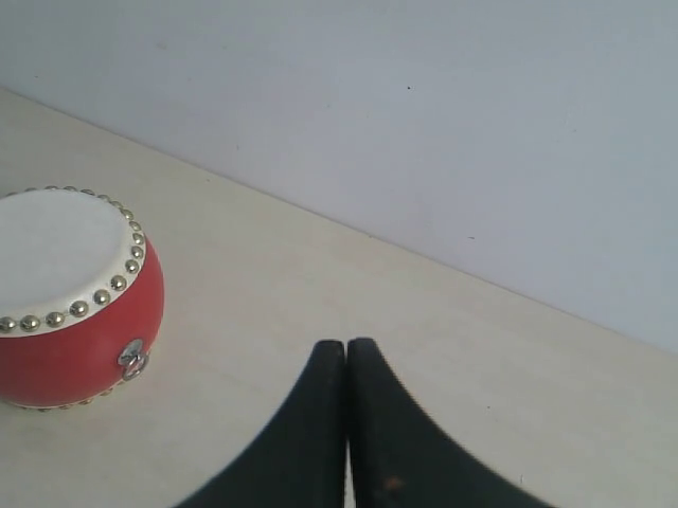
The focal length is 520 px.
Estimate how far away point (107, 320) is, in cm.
32.0
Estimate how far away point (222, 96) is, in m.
0.52
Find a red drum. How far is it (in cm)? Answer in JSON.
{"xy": [65, 297], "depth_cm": 30.4}
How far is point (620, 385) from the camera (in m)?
0.45
